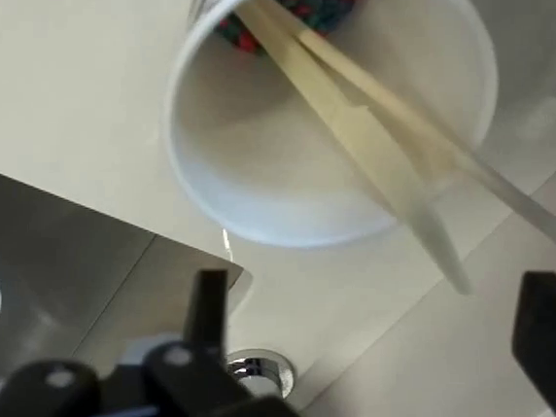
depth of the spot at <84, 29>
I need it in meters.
It's 0.281 meters away.
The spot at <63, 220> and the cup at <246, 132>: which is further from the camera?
I think the spot at <63, 220>.
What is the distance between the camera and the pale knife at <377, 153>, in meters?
It's about 0.219 meters away.
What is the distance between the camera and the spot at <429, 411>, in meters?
Close to 0.378 meters.
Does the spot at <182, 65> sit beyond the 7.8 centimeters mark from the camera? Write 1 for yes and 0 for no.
1
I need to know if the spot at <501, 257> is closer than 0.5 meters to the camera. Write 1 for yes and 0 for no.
1
